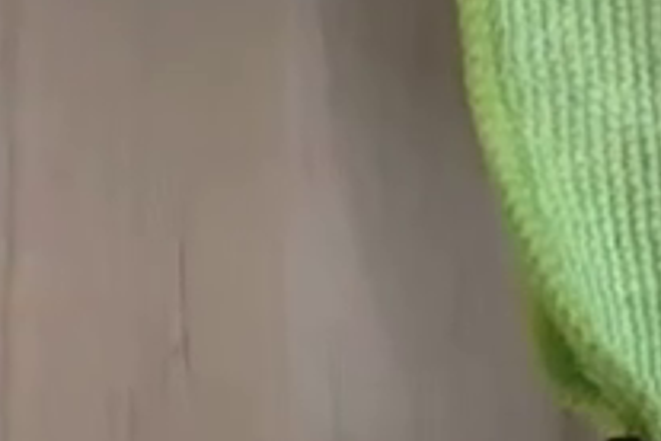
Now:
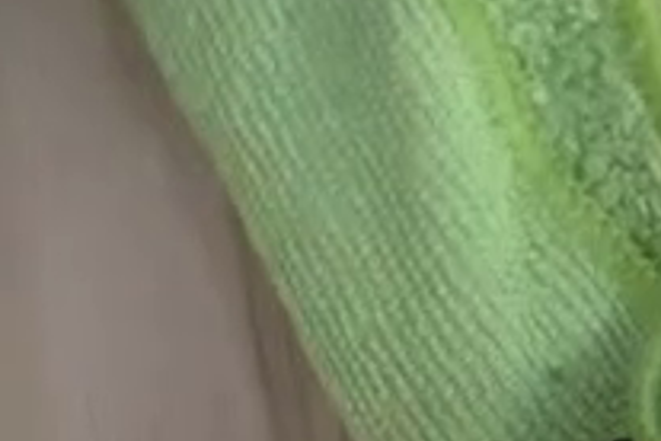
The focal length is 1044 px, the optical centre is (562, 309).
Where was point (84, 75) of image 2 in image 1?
[379, 41]
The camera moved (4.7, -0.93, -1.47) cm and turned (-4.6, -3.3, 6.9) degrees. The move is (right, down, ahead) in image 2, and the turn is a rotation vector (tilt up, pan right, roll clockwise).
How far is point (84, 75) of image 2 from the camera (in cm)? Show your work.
Same point in image 1: (379, 41)
Lens distortion: small
Corrected for the turn = (379, 41) rotated by (4.6, 3.3, -6.9) degrees = (401, -26)
Shift in x = 401 - 84 = 317 px
Pixels from centre = 401 - 562 = -161 px
Depth = (focal length × move right - pixels from centre × move ahead) / shift = (1044 × 4.7 - (-161) × (-1.47)) / 317 = (4906.8 - 236.67) / 317 = 4670.13 / 317 = 14.7 cm
